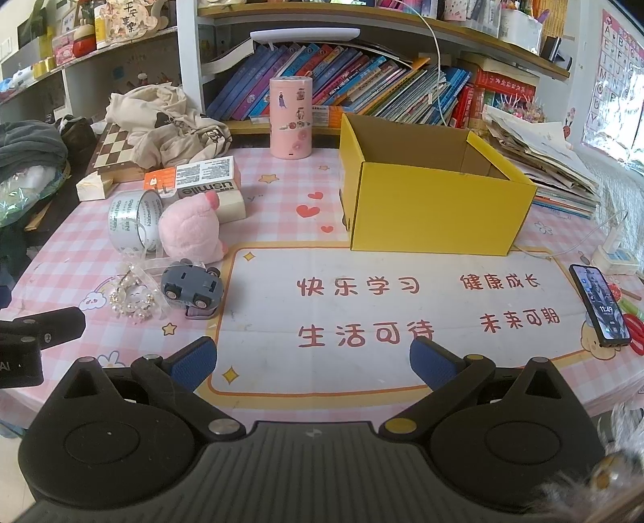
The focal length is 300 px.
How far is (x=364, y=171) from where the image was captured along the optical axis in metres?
0.30

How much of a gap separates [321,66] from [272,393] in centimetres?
67.3

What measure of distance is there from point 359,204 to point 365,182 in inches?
1.14

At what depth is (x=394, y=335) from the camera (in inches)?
11.18

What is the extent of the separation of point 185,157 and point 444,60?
69.2 cm

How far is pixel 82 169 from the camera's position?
0.50 m

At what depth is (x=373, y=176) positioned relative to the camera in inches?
11.93

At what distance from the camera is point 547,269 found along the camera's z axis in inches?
14.31

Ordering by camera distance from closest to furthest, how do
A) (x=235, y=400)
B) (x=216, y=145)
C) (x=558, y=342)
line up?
(x=235, y=400) < (x=558, y=342) < (x=216, y=145)

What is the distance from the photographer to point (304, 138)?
560mm

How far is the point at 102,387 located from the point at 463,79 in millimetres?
850

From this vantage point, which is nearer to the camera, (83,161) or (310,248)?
(310,248)

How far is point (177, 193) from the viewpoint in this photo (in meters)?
0.39

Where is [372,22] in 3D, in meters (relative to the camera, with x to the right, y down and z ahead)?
(0.141, -0.560, 0.506)

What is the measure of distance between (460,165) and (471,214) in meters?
0.23

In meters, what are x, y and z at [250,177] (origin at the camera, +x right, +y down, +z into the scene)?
(-0.108, -0.163, 0.520)

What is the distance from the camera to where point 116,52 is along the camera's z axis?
2.100ft

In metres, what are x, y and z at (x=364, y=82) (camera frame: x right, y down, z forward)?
(0.128, -0.437, 0.607)

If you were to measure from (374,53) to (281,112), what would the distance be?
29.0 centimetres

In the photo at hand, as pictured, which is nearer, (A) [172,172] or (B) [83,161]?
(A) [172,172]

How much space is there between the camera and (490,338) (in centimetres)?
27.9

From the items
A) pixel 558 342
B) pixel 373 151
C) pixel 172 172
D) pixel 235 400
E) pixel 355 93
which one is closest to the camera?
pixel 235 400

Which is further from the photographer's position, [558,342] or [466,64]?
[466,64]
